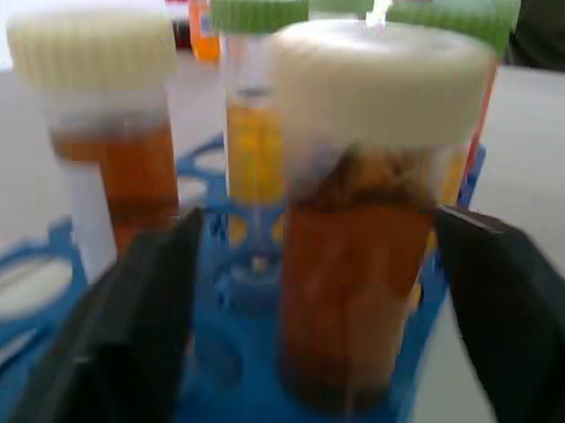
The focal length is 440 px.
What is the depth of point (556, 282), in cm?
6.8
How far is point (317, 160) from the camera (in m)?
0.080
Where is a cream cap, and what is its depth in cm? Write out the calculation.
Location: (80, 50)
Edge pixels: (11, 52), (174, 47)
Span in the image = sqrt((174 - 11)^2 + (52 - 47)^2) = 163 px
Real span ≈ 3.4 cm
Depth = focal length * real span / span in the image = 440 * 3.4 / 163 = 9.2 cm
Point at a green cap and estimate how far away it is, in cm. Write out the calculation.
Location: (237, 13)
Edge pixels: (212, 14), (307, 14)
Span in the image = 307 - 212 = 95 px
Real span ≈ 3.3 cm
Depth = focal length * real span / span in the image = 440 * 3.3 / 95 = 15.3 cm
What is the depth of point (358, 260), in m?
0.086
